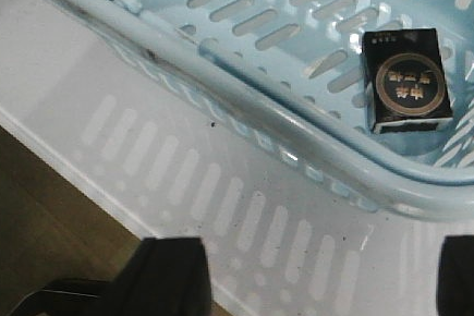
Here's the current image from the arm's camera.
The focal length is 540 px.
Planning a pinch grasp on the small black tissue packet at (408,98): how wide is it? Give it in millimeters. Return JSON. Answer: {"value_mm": 56}
